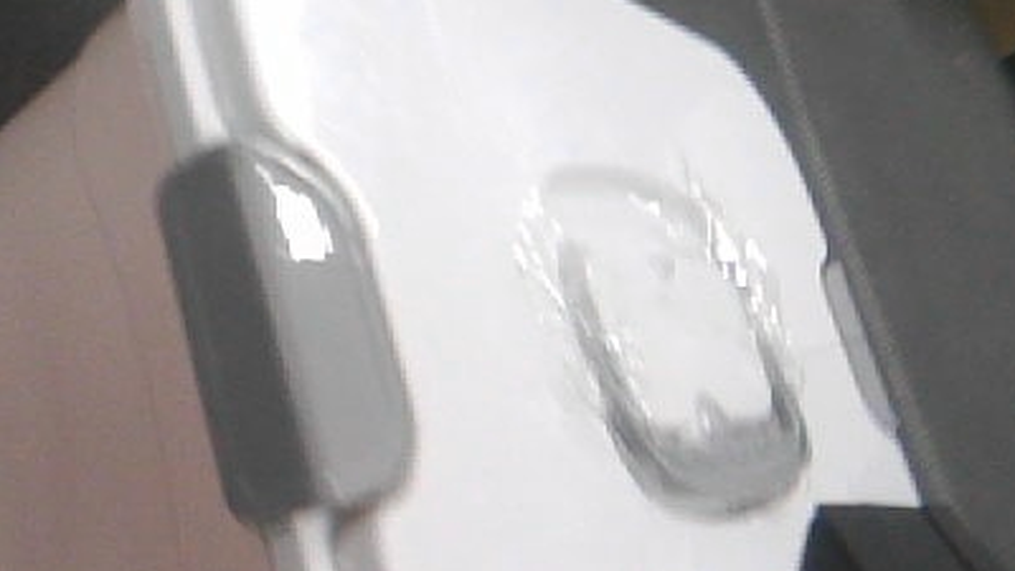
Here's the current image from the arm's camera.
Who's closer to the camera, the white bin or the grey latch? The grey latch
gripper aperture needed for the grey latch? About 34 mm
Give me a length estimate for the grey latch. About 65 mm
